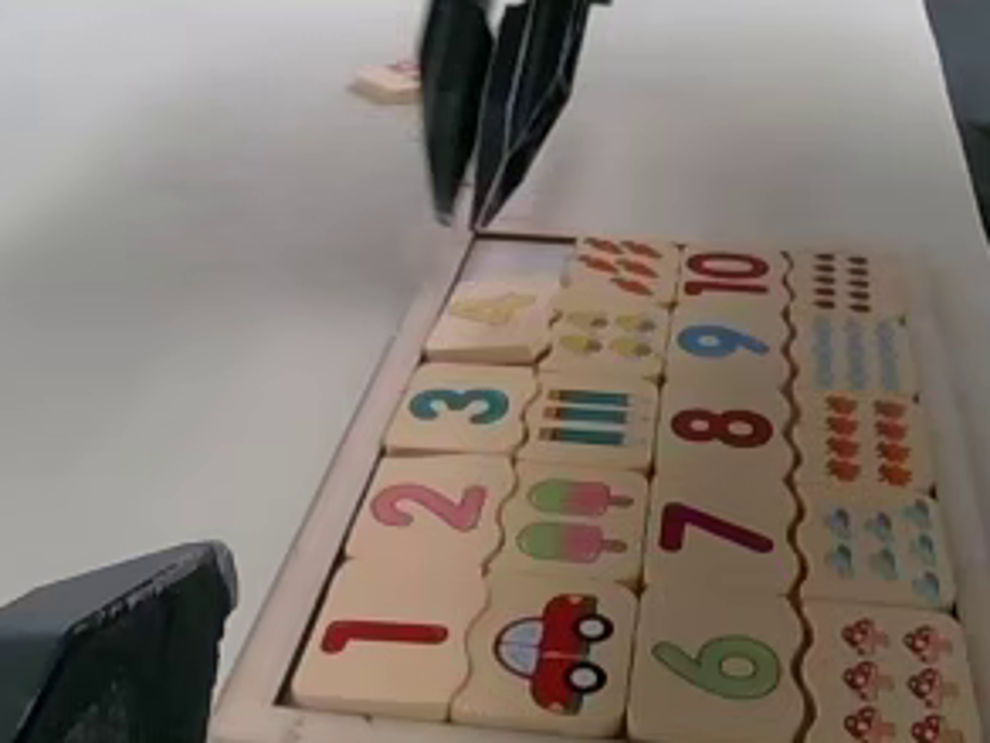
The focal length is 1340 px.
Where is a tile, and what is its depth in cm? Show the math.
Position in the image: (886, 680)
Edges: (805, 687), (971, 687)
Size in the image = 971 - 805 = 166 px
Actual size: about 2.8 cm
Depth = focal length * actual size / size in the image = 1340 * 2.8 / 166 = 22.6 cm
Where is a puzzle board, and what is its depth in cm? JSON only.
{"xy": [645, 537], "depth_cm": 25.3}
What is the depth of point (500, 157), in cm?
34.8
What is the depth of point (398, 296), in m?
0.34
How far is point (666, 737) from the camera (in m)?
0.21
